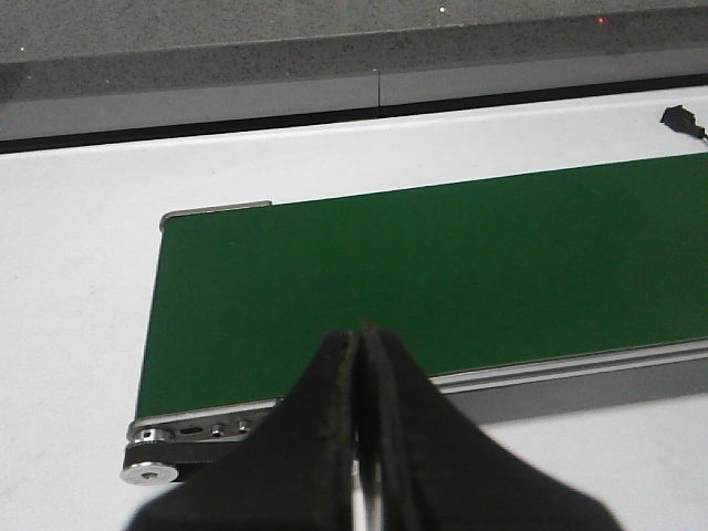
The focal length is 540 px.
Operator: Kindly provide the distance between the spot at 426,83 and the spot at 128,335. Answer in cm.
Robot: approx. 36.6 cm
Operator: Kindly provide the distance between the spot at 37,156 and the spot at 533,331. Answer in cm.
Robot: approx. 50.6 cm
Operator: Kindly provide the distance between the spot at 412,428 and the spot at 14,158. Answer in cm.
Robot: approx. 60.2 cm
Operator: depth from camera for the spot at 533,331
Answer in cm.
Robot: approx. 31.5 cm
